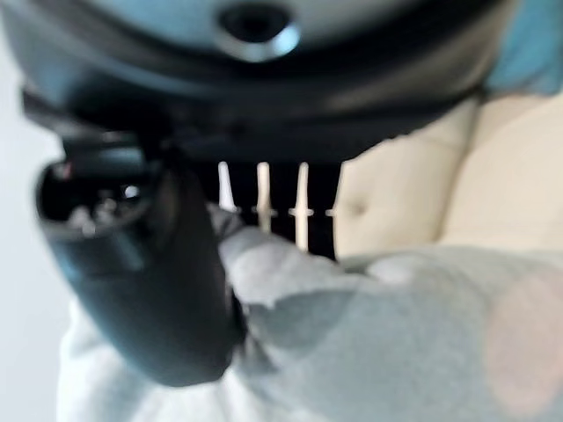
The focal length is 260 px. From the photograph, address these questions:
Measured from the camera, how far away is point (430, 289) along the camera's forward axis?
101 mm

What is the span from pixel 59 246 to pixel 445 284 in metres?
0.121

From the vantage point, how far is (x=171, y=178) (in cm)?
6.0

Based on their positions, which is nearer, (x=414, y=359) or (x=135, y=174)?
(x=135, y=174)

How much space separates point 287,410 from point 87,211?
0.302 ft

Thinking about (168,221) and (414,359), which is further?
(414,359)

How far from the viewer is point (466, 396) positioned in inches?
3.96

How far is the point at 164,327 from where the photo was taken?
0.227 ft

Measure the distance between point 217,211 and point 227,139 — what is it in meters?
0.052

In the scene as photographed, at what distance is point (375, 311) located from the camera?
9.6cm

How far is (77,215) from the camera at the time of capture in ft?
0.196

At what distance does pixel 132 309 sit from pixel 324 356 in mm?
64

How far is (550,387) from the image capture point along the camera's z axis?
0.372 feet

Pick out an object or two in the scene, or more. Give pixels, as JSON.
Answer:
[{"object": "cushion", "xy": [352, 334]}]

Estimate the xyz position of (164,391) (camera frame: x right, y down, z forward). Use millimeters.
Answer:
(-44, 65, 101)

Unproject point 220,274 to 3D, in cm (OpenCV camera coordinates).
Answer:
(-1.8, 1.6, 7.7)

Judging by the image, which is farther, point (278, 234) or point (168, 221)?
point (278, 234)

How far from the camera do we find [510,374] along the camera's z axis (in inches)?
4.30
